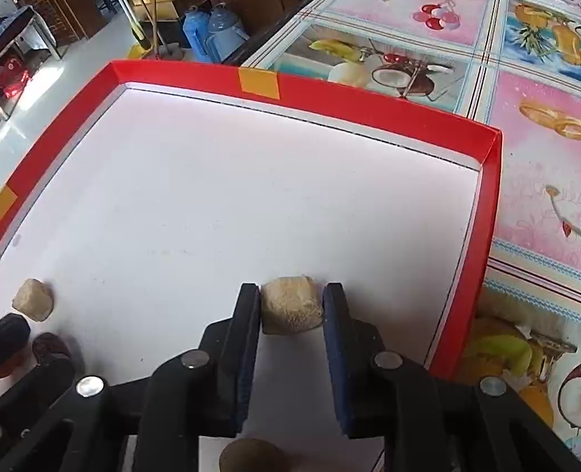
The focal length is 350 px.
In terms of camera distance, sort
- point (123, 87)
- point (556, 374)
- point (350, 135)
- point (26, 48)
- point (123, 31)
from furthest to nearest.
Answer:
point (26, 48) > point (123, 31) > point (123, 87) > point (350, 135) > point (556, 374)

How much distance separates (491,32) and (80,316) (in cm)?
33.1

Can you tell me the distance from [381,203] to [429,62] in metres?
0.124

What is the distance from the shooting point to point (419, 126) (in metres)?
0.144

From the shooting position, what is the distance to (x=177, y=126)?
196 mm

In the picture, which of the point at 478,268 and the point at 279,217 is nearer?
the point at 478,268

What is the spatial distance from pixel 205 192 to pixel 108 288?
0.069 meters

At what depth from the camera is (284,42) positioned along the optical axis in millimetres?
225

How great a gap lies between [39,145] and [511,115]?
0.302m

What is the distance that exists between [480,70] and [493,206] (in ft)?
0.437

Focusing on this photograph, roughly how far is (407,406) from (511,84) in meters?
0.206

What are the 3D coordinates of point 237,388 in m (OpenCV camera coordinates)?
(-0.012, 0.036, 0.075)

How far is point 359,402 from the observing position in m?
0.072

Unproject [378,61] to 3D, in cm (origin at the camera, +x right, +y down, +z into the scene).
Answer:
(5.9, -11.5, 20.6)

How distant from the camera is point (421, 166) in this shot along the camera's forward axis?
15.1 centimetres

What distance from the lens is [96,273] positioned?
158mm

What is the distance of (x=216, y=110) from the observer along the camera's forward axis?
7.65 inches

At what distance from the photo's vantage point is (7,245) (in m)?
0.183

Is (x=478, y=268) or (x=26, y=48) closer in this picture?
(x=478, y=268)

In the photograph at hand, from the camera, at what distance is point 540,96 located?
164 mm

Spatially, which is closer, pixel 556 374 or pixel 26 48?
pixel 556 374

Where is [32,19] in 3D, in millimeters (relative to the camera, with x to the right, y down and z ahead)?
(-2515, -2027, 2160)

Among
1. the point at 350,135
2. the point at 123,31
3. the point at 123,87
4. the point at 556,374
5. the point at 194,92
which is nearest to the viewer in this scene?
the point at 556,374
